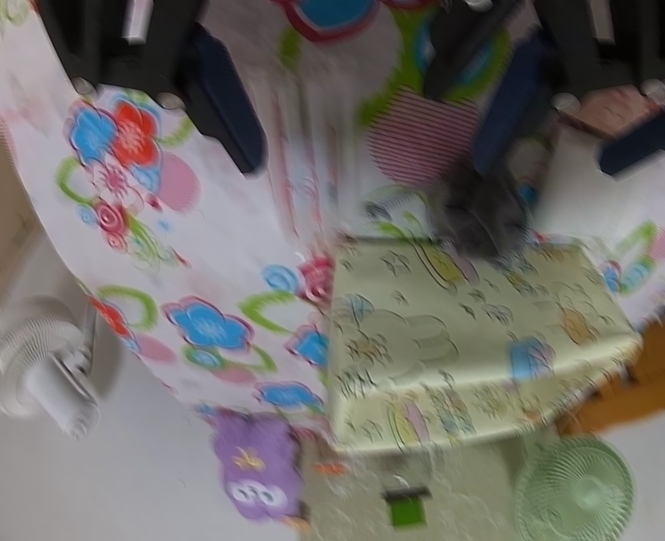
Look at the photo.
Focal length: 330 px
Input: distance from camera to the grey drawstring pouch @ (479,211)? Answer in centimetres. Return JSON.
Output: {"estimate_cm": 13.7}
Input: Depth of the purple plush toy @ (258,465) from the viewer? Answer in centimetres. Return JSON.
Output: {"estimate_cm": 43.6}
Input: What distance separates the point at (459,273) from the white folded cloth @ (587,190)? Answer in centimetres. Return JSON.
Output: {"estimate_cm": 9.2}
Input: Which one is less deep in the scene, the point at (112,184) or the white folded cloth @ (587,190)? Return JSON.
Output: {"estimate": "white folded cloth @ (587,190)"}
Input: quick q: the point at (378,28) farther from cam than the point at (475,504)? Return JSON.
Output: {"estimate": false}
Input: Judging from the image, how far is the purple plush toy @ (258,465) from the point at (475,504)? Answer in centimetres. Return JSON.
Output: {"estimate_cm": 41.1}
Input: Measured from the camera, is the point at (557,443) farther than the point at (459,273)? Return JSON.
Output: {"estimate": true}
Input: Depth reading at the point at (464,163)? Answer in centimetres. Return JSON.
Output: {"estimate_cm": 16.1}
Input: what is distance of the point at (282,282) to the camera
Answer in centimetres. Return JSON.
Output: {"estimate_cm": 23.3}
